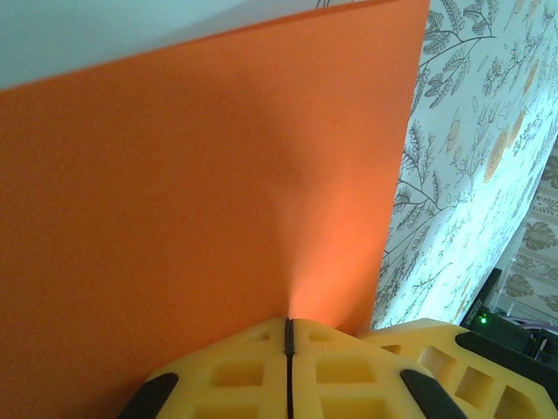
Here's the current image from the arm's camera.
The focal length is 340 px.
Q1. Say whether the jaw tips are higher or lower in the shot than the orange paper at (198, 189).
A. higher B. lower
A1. B

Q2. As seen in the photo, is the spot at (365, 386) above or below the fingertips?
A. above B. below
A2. B

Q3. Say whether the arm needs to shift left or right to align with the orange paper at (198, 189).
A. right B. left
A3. B

